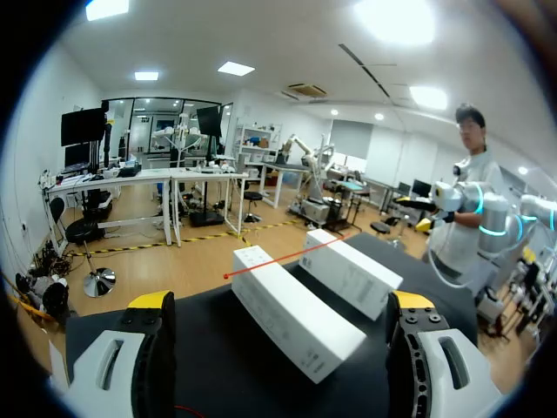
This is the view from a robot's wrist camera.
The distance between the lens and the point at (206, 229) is 2.16 metres.
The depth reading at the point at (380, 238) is 2.85 metres.
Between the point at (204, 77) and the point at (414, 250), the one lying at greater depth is the point at (204, 77).
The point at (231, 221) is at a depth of 2.51 metres.
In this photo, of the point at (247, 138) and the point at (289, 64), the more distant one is the point at (247, 138).
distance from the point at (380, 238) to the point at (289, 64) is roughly 3.36 metres
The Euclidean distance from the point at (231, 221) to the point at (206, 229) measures 0.42 metres.
